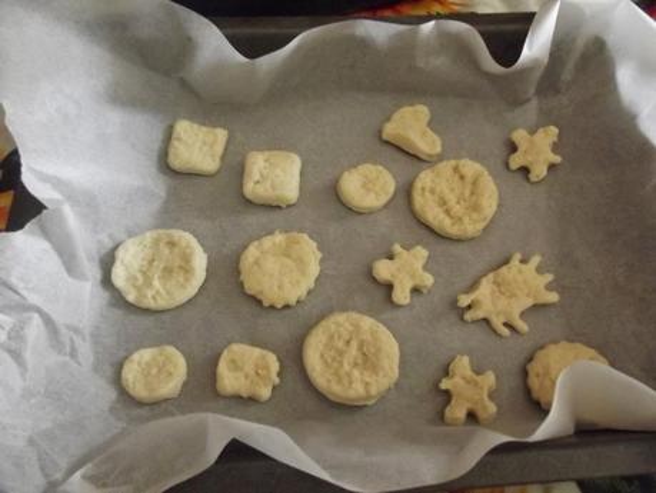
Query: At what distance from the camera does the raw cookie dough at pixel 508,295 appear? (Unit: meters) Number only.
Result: 0.658
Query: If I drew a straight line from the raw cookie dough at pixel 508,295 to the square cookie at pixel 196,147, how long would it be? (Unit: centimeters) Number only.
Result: 21.5
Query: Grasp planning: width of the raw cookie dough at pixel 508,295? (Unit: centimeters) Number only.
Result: 4.1
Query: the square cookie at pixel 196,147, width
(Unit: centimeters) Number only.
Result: 3.5
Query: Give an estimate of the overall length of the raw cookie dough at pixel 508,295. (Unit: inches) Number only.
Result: 2.3
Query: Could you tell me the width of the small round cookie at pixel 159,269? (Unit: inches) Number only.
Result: 2.3
